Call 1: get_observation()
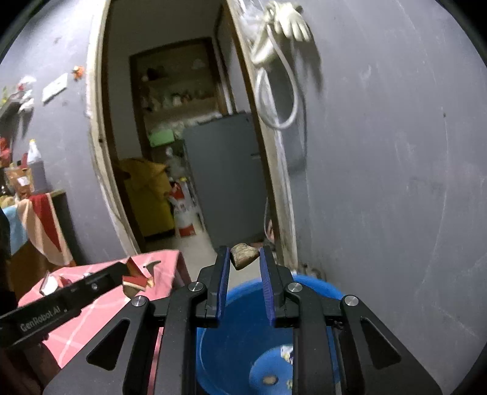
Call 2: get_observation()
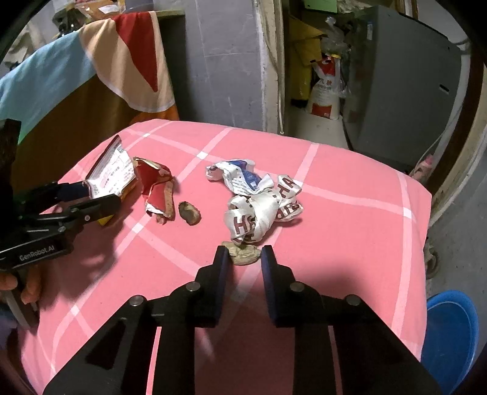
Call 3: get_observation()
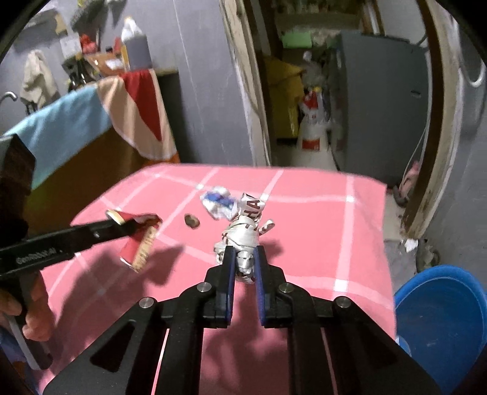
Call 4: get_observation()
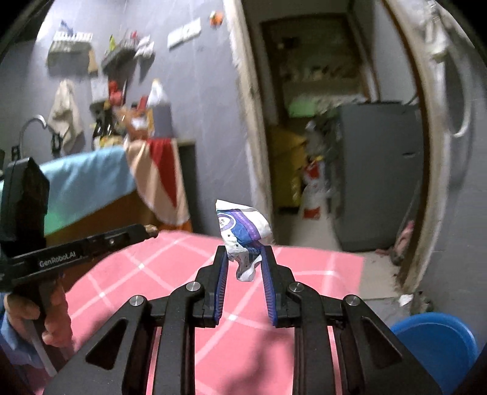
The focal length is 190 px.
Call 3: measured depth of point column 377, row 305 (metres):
0.1
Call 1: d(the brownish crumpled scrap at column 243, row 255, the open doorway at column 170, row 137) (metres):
1.8
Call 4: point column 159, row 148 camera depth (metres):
0.5
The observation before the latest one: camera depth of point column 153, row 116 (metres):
0.4
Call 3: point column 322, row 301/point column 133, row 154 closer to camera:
point column 322, row 301
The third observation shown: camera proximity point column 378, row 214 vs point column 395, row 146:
point column 378, row 214
